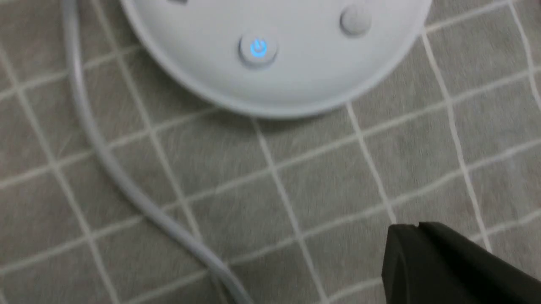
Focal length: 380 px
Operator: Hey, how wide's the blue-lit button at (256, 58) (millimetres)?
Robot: 16 millimetres.
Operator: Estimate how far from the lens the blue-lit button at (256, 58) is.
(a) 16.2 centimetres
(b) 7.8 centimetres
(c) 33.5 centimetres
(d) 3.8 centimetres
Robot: (a) 16.2 centimetres
